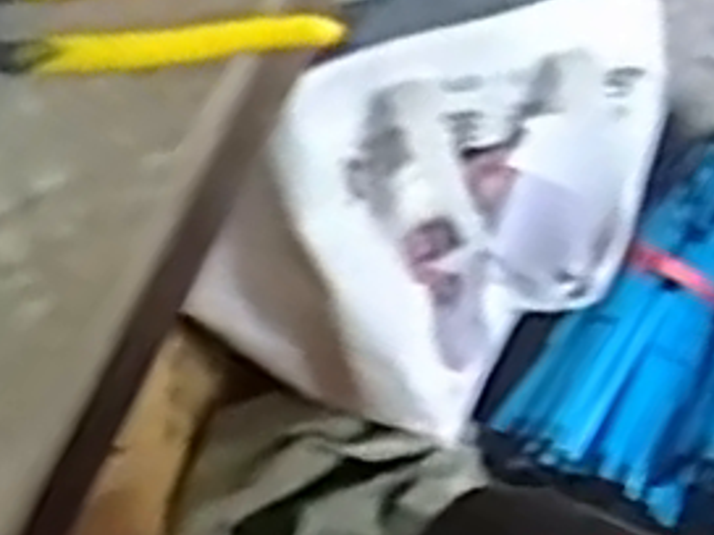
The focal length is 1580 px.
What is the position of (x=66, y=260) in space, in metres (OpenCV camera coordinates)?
(-0.090, -0.002, 0.499)

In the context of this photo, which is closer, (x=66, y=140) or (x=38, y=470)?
(x=38, y=470)

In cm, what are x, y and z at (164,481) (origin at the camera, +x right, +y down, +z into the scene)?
(-12.5, 14.0, 105.1)

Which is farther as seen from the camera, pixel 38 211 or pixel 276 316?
pixel 276 316

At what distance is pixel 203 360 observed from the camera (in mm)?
1167

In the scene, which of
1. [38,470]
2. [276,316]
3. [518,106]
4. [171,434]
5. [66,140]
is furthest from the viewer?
[171,434]

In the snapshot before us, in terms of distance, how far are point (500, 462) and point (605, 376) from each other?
3.60 inches

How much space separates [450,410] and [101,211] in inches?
20.38

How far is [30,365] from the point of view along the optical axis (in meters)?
0.482

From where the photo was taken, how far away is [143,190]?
19.89 inches

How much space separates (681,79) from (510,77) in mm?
338

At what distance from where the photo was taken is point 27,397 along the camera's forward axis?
47.8 cm

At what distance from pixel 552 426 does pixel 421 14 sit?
0.286 m

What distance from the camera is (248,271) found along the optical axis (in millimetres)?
939

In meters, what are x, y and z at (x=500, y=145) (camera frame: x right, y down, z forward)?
(0.083, -0.071, 0.918)

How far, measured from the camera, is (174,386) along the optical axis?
3.587ft

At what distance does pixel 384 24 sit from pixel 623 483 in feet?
1.106

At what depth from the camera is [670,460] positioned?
3.345ft

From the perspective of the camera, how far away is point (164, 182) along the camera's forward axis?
504 millimetres

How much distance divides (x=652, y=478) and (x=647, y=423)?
1.43 inches

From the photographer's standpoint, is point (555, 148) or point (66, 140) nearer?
point (66, 140)

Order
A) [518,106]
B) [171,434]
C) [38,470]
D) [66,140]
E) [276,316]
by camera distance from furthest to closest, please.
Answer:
[171,434], [276,316], [518,106], [66,140], [38,470]

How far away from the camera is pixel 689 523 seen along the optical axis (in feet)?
3.384
